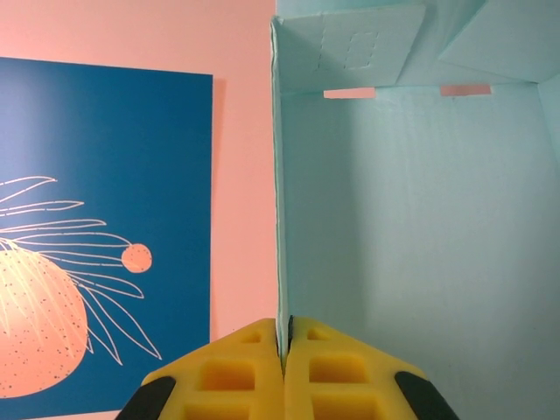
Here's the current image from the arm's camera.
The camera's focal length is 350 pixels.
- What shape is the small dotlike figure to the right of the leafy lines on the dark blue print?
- It is round, like a circle.
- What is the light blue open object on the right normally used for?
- It is normally used for holding or storing things.
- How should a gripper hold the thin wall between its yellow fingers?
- It should grip gently, because the thin wall could bend or crease if squeezed too hard.
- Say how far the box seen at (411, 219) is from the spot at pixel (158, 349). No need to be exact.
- 41cm or so.
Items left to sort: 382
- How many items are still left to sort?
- 382 items
